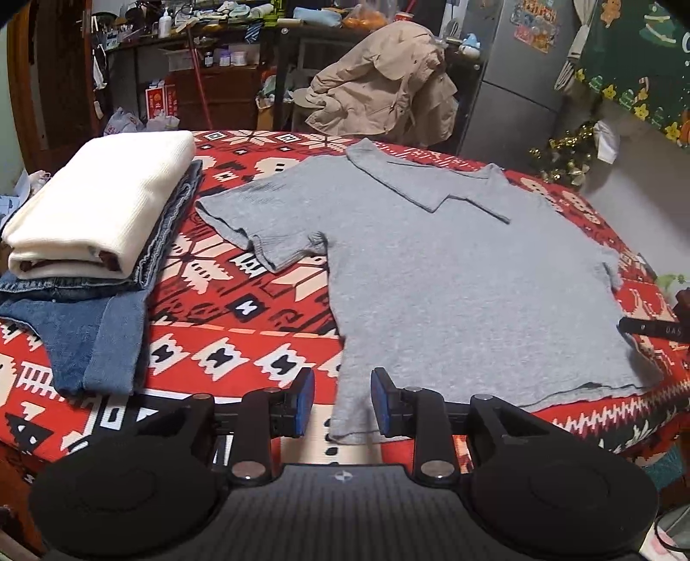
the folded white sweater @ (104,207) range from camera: 7 in
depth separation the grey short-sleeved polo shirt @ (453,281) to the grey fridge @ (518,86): 34 in
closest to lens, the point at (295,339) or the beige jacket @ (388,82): The point at (295,339)
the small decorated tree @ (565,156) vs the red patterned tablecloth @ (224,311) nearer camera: The red patterned tablecloth
